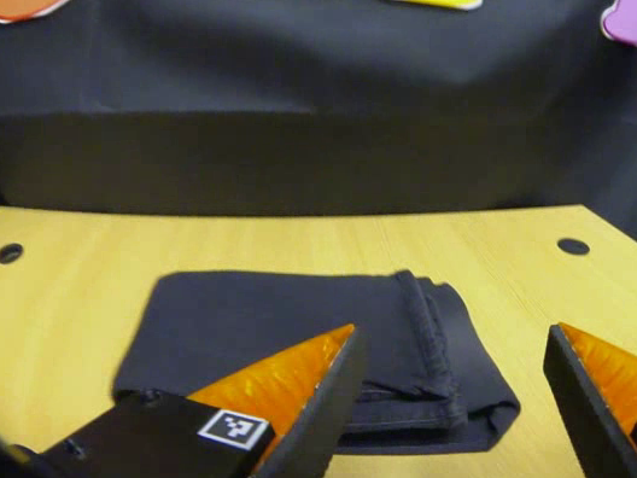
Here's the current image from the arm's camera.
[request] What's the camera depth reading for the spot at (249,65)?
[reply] I'd say 41.2 cm.
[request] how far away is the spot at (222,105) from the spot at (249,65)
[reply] roughly 6.2 cm
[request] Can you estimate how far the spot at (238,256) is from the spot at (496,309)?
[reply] Estimated: 31.4 cm.
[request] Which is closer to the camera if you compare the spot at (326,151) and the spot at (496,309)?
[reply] I'd say the spot at (496,309).
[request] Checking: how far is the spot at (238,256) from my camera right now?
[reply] About 48.3 cm from the camera.
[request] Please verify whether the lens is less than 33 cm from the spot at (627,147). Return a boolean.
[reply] false
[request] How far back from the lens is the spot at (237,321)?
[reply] Its depth is about 37.1 cm.
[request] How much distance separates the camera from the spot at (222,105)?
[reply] About 43.7 cm.
